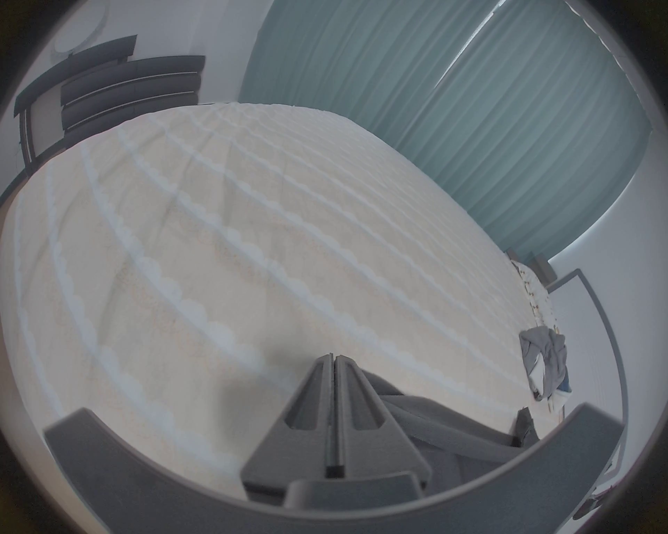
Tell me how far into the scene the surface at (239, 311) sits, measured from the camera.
It's roughly 138 millimetres from the lens.
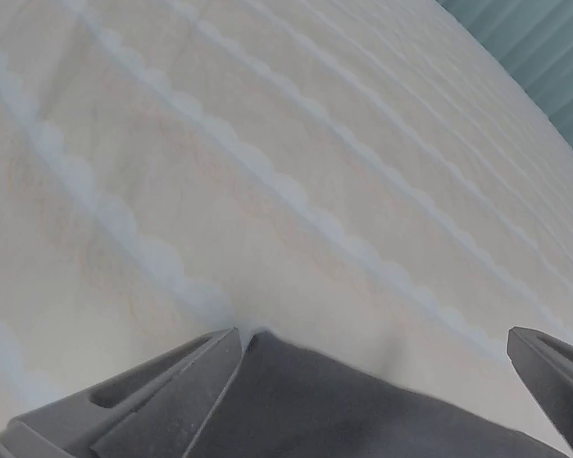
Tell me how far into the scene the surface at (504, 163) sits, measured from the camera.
It's roughly 330 millimetres from the lens.
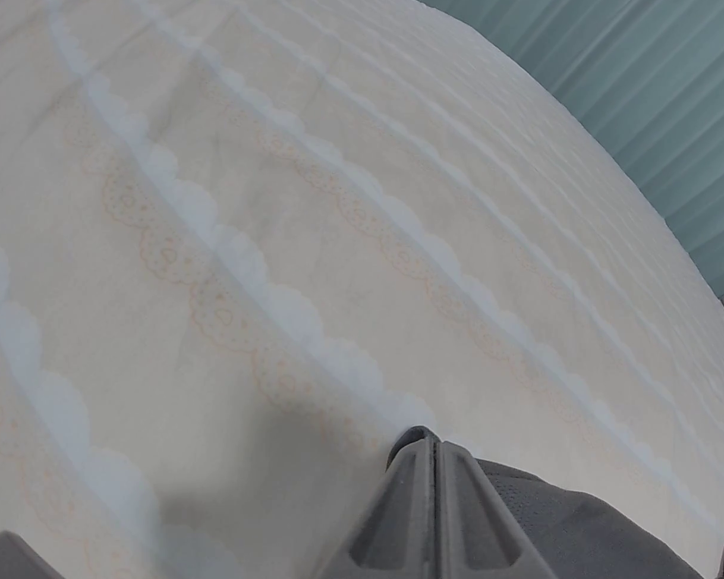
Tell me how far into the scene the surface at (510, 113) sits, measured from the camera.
It's roughly 363 millimetres from the lens.
